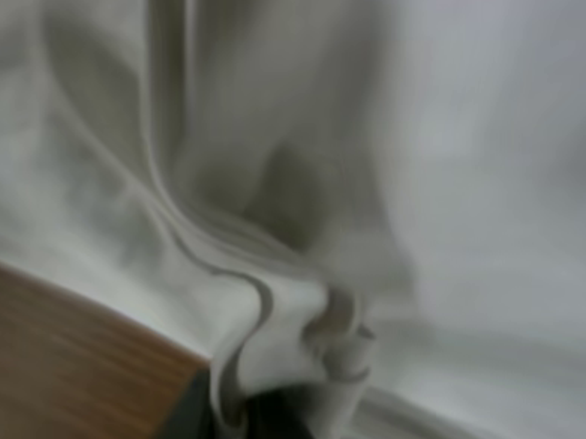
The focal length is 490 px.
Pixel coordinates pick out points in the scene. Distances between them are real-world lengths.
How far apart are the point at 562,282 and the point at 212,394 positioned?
0.080 m

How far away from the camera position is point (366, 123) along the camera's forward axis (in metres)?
0.103

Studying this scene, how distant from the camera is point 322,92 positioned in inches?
4.01

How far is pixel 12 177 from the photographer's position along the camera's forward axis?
0.137m

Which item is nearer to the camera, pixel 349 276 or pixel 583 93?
pixel 583 93

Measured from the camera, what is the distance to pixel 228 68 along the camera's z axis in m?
0.104

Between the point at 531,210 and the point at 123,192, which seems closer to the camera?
the point at 531,210

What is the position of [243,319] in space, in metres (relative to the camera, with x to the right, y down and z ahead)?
(-0.015, 0.029, 0.143)

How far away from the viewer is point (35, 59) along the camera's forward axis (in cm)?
11.4

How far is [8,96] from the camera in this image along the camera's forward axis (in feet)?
0.399

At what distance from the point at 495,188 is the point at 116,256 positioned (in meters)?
0.104

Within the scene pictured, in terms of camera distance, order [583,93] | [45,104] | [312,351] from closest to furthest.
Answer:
1. [583,93]
2. [45,104]
3. [312,351]

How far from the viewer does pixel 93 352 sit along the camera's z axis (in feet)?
0.578

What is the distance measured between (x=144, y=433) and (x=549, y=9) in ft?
0.642

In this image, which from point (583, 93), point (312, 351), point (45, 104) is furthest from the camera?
point (312, 351)

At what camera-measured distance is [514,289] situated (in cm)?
11.6

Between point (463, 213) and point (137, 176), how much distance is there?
80 mm

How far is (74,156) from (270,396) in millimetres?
87

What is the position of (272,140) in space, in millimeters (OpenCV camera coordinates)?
(-5, -18, 111)

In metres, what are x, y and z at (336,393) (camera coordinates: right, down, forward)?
(0.013, 0.053, 0.151)

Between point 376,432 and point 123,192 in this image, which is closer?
point 123,192

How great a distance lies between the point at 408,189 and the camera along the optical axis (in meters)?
0.109

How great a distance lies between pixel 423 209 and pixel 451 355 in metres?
0.045
